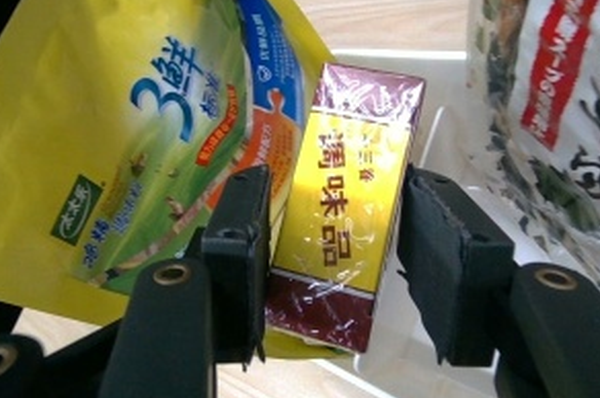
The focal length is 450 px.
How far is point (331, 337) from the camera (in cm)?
8.9
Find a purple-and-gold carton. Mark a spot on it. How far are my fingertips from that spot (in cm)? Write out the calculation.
Where the fingertips would meet: at (326, 194), depth ≈ 11.2 cm
Purple-and-gold carton: at (348, 204), depth ≈ 9.4 cm
Forward = object depth - fingertip depth = 9.4 - 11.2 = -1.8 cm
Right of the fingertips ≈ 0.3 cm
Down from the fingertips ≈ 0.1 cm
Distance = √(forward² + right² + down²) = √((-1.8)² + 0.3² + 0.1²) = 1.8 cm
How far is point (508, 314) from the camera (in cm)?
6.7
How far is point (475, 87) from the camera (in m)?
0.162
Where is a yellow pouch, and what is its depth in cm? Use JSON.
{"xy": [124, 115], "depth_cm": 12.8}
